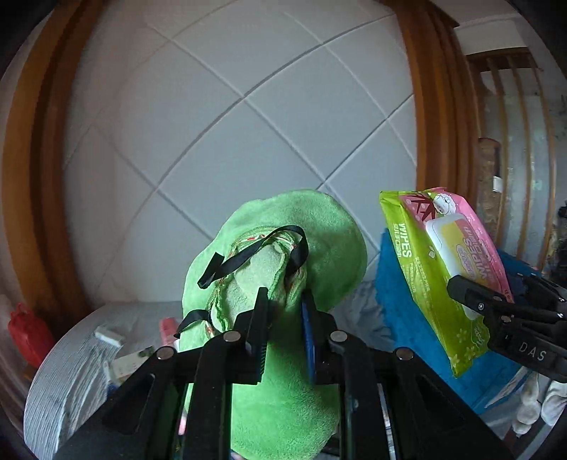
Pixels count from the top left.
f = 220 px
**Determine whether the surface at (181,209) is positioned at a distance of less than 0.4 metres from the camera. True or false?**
false

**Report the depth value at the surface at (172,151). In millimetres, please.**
609 millimetres

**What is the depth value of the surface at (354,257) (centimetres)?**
14.5 centimetres

